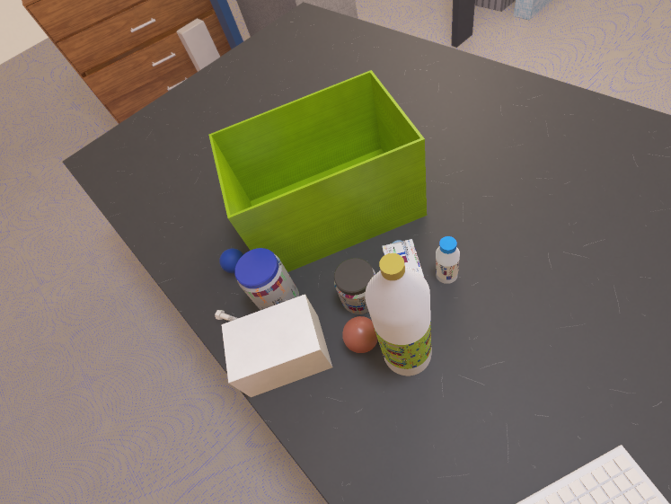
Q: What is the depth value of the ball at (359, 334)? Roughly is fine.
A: Looks like 27 in.
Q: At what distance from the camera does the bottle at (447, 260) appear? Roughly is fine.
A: It's about 28 in away.
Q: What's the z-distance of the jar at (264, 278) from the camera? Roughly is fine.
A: Somewhere near 28 in.
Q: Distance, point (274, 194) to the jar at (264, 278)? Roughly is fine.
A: Close to 15 in.
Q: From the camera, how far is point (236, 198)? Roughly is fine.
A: The depth is 33 in.
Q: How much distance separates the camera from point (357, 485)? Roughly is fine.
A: Point (357, 485) sits about 24 in away.
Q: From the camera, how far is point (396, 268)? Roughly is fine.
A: The depth is 18 in.
